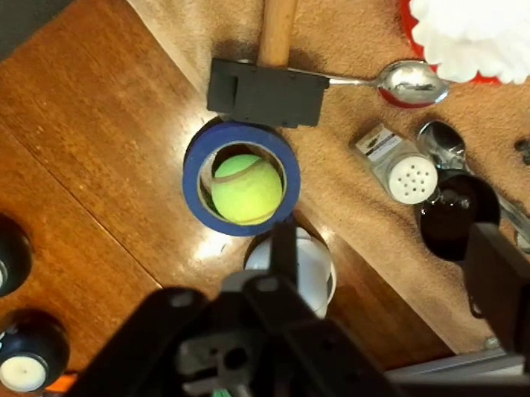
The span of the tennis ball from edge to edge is 6.2 centimetres.
